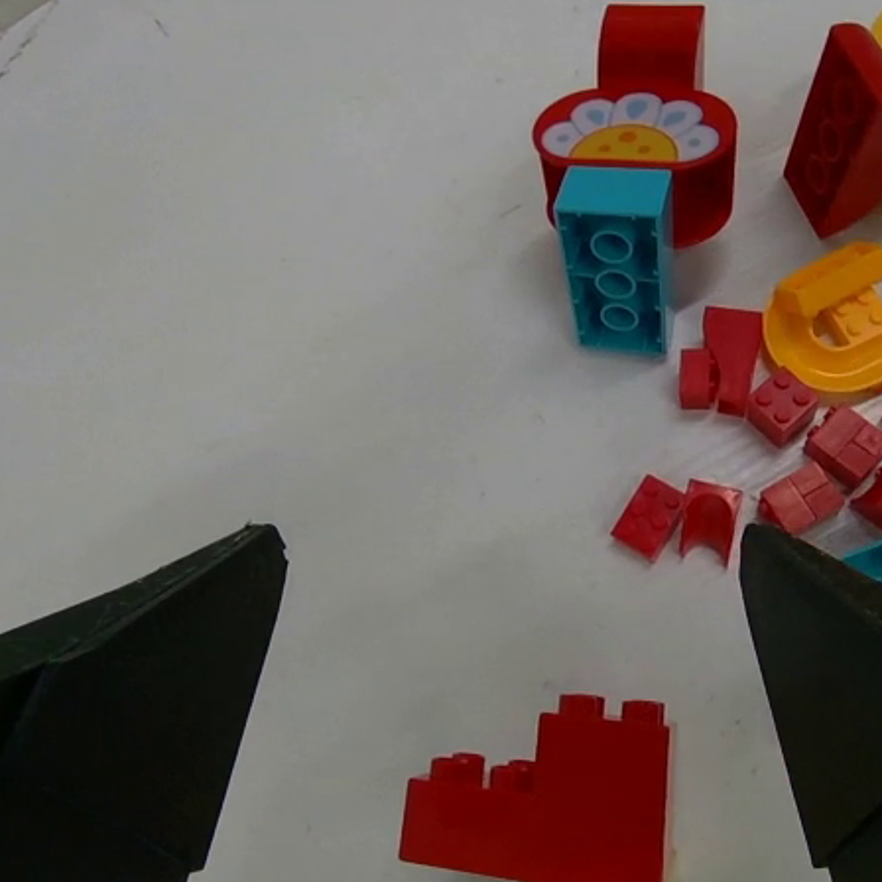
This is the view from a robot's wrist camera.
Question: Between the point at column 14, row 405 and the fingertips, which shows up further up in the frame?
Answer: The point at column 14, row 405

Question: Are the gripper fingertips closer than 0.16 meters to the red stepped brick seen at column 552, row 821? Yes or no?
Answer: Yes

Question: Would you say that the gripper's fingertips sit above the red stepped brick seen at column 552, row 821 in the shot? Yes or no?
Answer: Yes

